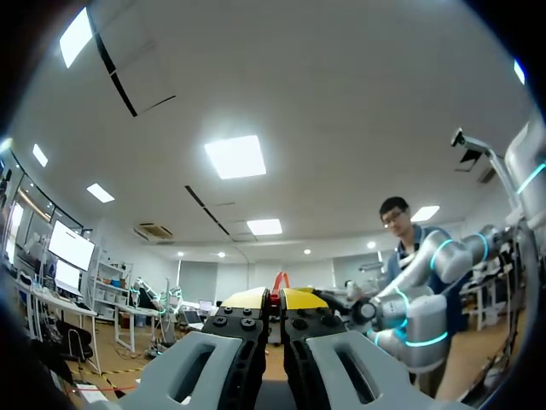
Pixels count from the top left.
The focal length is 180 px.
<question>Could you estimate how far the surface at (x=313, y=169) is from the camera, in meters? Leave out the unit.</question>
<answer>2.152</answer>
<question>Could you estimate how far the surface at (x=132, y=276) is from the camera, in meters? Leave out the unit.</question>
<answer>3.625</answer>
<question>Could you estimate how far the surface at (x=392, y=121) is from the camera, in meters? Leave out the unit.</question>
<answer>1.417</answer>
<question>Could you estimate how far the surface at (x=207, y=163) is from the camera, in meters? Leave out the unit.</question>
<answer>1.997</answer>
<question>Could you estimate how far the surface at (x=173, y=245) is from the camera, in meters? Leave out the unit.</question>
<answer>4.201</answer>
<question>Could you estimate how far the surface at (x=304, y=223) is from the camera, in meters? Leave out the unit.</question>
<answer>3.448</answer>
